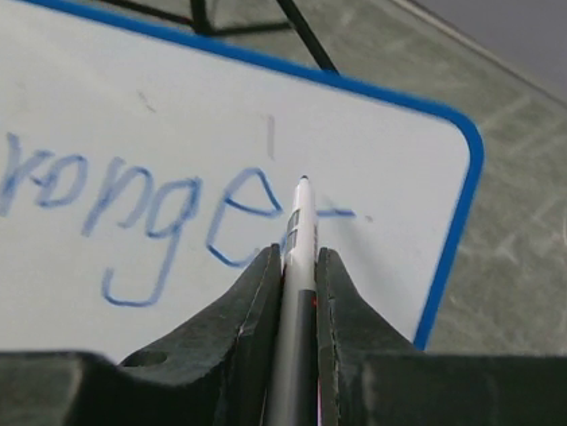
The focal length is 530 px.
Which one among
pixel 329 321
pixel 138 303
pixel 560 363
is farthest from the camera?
pixel 138 303

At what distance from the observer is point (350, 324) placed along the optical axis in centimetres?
9.5

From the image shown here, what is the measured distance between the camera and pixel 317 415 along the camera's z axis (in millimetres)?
93

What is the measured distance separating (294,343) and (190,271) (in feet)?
0.416

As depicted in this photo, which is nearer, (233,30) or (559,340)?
(559,340)

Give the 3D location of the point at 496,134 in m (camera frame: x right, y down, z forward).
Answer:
(0.239, -0.088, 0.577)

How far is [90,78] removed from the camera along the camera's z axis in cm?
22.9

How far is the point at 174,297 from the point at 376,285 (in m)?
0.086

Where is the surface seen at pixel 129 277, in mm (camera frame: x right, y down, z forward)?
(-65, 27, 232)

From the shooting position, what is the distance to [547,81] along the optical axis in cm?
61.6

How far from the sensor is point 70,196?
233mm

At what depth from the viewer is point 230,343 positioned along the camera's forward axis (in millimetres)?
87

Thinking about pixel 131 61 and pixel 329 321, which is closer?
pixel 329 321

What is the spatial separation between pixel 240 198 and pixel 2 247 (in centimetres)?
10.7

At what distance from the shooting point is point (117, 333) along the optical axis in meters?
0.234

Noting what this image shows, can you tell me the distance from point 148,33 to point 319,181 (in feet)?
0.314

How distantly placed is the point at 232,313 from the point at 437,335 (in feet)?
1.341

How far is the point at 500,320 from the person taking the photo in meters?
0.478

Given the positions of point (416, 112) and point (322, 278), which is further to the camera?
point (416, 112)

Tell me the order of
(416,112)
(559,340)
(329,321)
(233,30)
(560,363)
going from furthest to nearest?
(233,30)
(559,340)
(416,112)
(329,321)
(560,363)

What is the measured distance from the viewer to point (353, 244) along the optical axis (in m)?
0.214

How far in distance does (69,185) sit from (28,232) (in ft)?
0.090

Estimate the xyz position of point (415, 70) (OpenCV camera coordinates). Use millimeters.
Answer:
(157, -169, 616)
